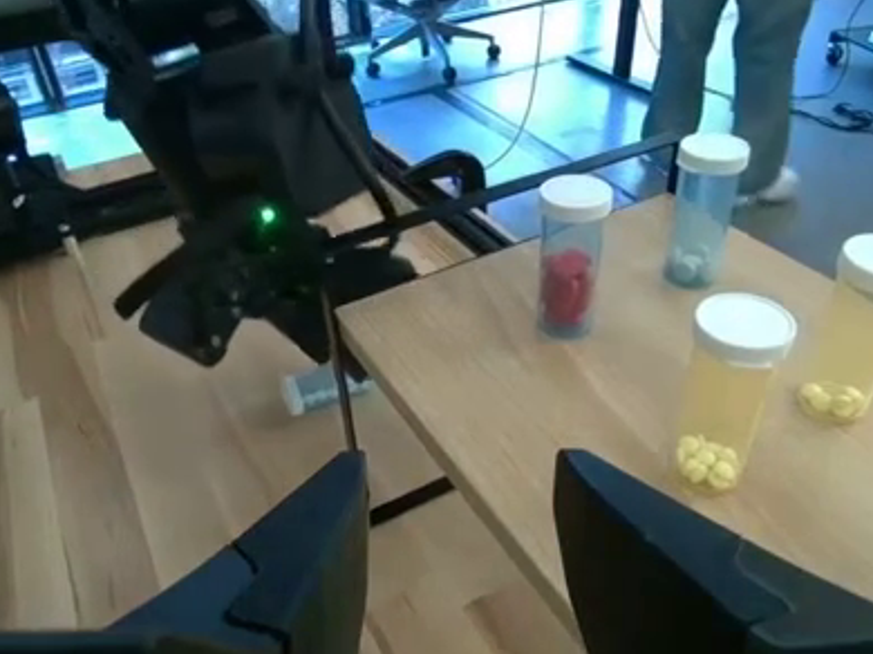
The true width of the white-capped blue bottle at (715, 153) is 22 millimetres.
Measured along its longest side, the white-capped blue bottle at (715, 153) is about 66 millimetres.
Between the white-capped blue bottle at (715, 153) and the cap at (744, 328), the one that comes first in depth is the cap.
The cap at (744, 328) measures 26 millimetres across.
